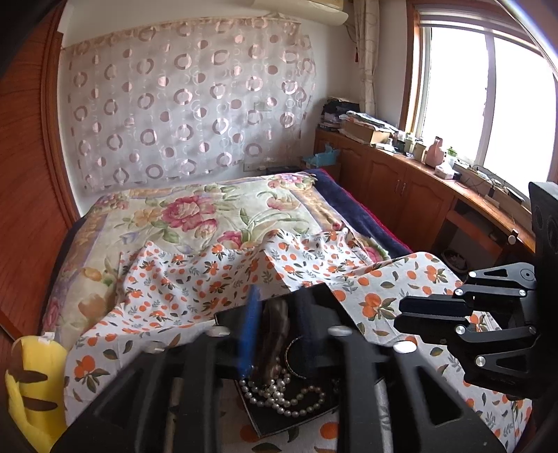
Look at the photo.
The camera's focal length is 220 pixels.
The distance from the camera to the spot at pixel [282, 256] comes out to 56.5 cm.
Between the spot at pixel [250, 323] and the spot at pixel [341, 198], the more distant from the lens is the spot at pixel [341, 198].
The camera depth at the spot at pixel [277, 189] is 117.9 cm.
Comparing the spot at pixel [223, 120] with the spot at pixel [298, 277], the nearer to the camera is the spot at pixel [298, 277].
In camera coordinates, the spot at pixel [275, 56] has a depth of 140.2 cm.
